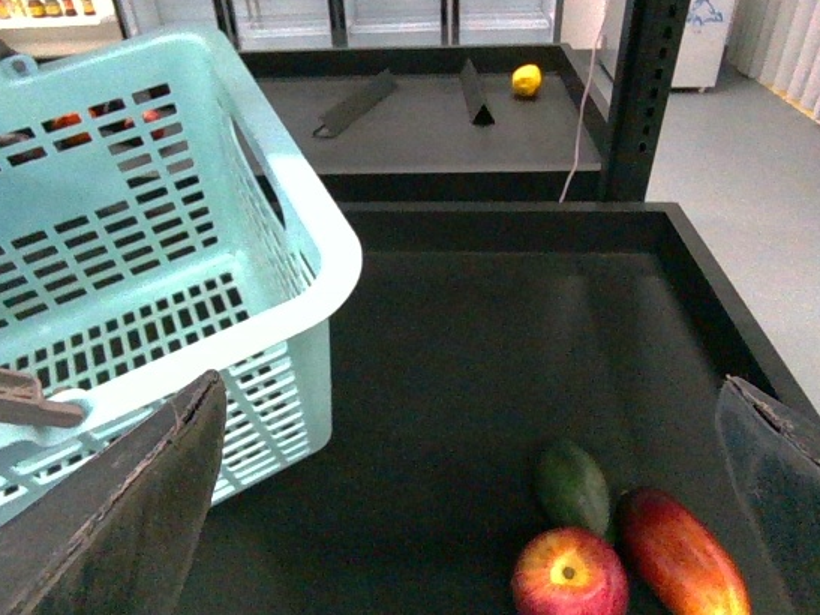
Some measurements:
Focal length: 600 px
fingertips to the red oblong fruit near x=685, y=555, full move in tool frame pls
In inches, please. Right: 7.3 inches; down: 13.1 inches; forward: 7.5 inches
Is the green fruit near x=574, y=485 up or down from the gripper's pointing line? Down
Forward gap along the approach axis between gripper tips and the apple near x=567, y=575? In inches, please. 6.7 inches
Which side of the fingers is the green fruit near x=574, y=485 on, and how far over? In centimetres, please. Right: 11.7 centimetres
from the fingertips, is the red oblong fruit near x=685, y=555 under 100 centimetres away Yep
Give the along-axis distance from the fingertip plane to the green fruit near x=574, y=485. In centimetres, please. 25.6 centimetres
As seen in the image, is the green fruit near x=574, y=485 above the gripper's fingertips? Nope
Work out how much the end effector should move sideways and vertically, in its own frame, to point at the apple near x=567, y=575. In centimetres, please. Right: 9.2 centimetres; down: 32.3 centimetres
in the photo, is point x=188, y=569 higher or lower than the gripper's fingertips Lower
